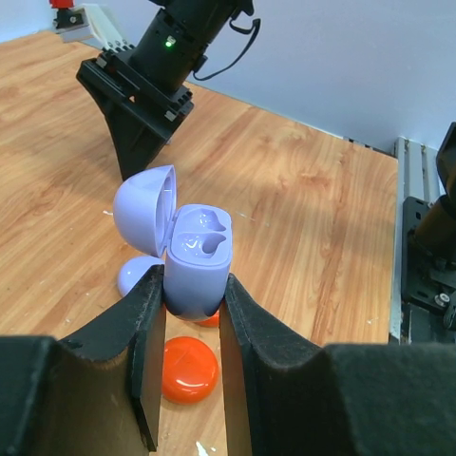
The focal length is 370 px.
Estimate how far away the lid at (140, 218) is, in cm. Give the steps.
Actual size ≈ 2.6 cm
Edge pixels: (133, 246), (154, 168)
Apparent size = √((154 - 133)² + (246 - 168)²) = 81 px
Distance from the camera = focal length × actual size / apparent size = 370 × 2.6 / 81 = 11.9 cm
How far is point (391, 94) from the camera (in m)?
0.641
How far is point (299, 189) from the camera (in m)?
0.492
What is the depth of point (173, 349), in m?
0.274
